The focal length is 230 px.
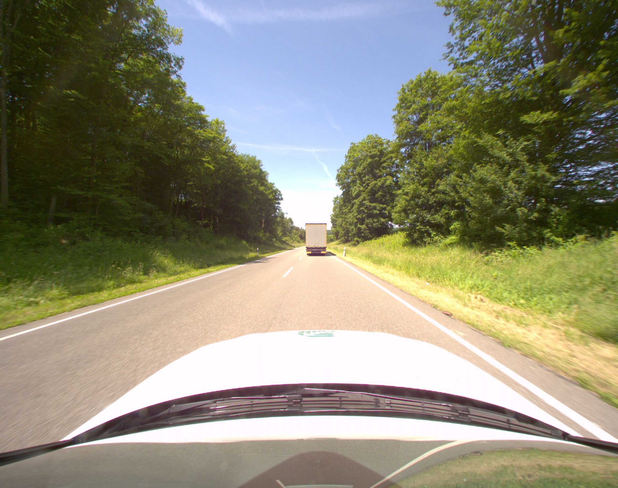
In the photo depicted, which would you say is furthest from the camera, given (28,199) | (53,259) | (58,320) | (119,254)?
(28,199)

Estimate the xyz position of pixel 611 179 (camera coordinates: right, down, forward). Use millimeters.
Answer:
(10832, -2277, 8394)

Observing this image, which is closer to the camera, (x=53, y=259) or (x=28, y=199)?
(x=53, y=259)

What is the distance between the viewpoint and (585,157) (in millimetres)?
7807

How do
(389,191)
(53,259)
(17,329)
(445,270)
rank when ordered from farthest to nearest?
(389,191) > (53,259) > (445,270) > (17,329)

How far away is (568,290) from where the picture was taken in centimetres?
520

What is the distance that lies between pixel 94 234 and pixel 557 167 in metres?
25.5

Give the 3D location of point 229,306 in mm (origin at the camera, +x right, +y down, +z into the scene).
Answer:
(-2105, 1566, 5784)

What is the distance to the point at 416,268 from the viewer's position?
34.3 feet

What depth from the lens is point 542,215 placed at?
889 cm

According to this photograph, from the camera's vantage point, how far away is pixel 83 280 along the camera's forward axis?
31.0 ft

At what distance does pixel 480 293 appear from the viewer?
269 inches

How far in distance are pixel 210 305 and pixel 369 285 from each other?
517cm

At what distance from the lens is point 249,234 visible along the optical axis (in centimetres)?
6331

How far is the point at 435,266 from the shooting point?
9136mm

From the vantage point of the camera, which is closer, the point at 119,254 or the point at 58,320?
the point at 58,320

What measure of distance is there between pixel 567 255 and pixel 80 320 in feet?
40.8

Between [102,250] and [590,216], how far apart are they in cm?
2386

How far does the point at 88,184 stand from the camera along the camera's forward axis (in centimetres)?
1899

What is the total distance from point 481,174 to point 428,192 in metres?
9.04

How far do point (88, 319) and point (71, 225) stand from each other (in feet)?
47.4

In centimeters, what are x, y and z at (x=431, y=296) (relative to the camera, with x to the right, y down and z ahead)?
(311, 139, 607)

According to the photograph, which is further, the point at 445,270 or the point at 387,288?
the point at 445,270
